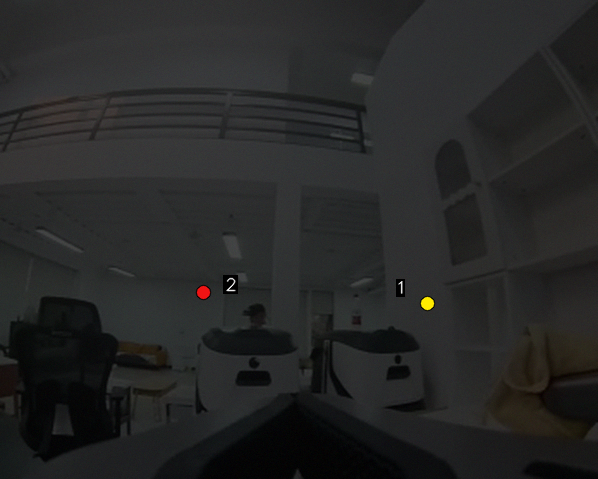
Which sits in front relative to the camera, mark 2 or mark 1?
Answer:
mark 1
